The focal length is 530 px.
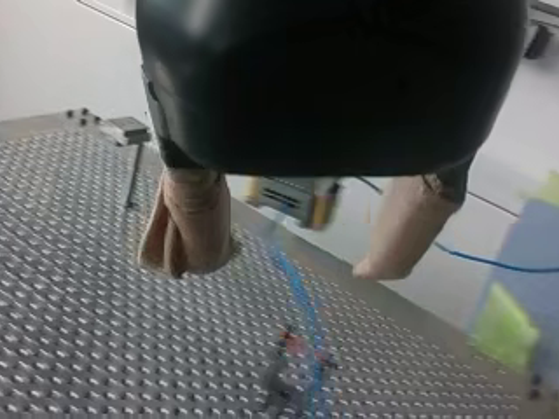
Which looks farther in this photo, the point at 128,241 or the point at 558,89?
the point at 558,89

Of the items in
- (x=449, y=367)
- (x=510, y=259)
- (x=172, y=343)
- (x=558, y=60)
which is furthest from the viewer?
(x=558, y=60)

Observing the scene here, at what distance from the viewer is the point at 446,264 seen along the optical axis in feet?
3.67

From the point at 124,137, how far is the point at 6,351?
25.8 centimetres

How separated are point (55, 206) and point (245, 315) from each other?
0.26 m

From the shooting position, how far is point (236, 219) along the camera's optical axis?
736 millimetres

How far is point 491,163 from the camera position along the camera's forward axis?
1240mm

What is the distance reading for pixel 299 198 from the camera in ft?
1.15

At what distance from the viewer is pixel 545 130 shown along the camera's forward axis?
1.18 meters

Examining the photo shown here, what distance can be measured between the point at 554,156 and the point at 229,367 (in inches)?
39.02

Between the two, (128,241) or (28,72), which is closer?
(128,241)

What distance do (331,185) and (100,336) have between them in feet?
0.87

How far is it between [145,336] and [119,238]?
0.514 feet

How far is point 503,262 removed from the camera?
2.767ft

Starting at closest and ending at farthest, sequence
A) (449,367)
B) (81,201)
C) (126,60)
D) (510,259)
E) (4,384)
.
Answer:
(4,384)
(449,367)
(81,201)
(510,259)
(126,60)

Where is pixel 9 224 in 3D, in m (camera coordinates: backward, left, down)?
(-0.568, 0.290, 0.016)

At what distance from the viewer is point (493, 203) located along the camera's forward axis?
1.05 metres

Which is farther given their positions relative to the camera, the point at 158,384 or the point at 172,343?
the point at 172,343

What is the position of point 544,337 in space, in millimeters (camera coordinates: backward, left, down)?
(-729, -362, 176)

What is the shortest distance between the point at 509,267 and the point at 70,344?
654mm

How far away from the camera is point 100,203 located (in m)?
0.66

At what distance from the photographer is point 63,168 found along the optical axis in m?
0.70

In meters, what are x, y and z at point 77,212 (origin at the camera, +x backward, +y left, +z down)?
(-0.628, 0.239, 0.003)
